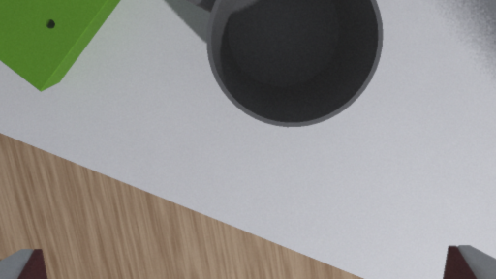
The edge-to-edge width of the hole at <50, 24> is 0.004 m.
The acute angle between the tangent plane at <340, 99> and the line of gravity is 2 deg.
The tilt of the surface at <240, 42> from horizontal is 0 deg.
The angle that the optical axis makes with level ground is 75 deg.
